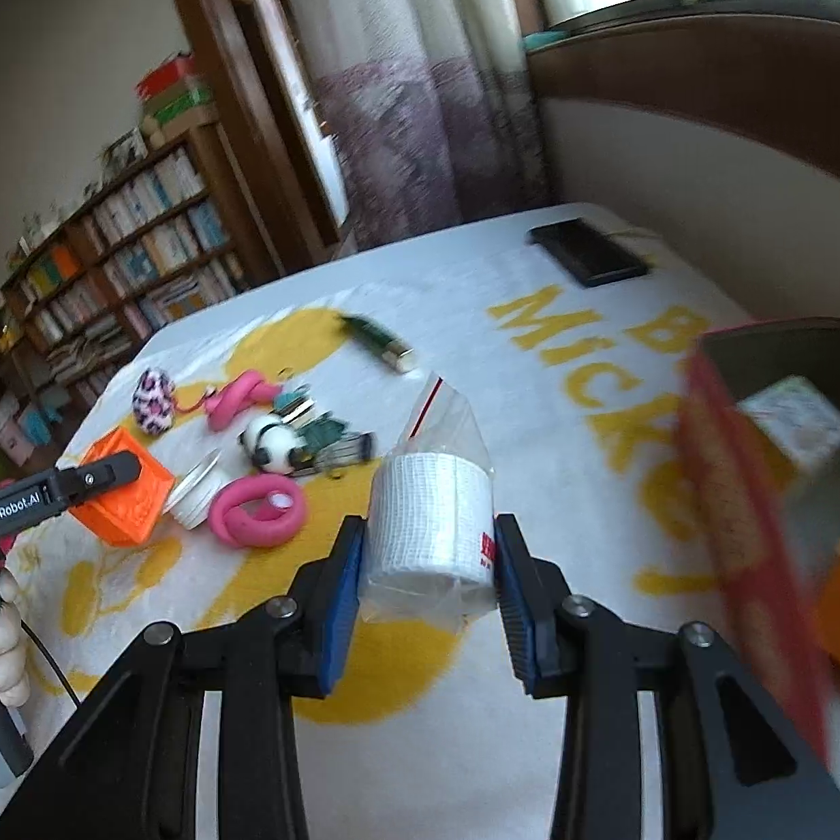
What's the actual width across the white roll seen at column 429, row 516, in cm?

3.2 centimetres

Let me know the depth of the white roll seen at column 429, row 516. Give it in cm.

10.3 centimetres

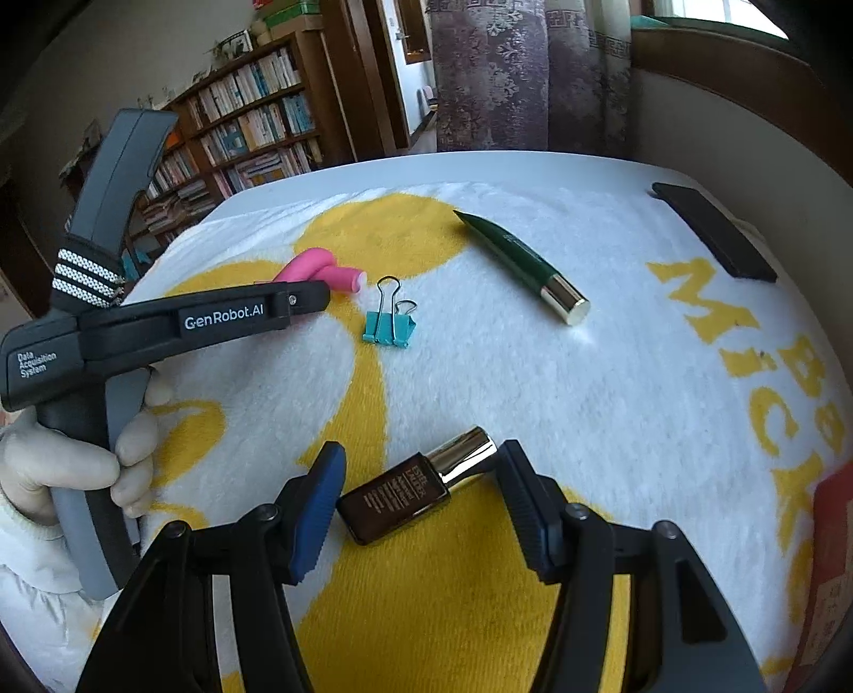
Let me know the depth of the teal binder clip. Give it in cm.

16.7 centimetres

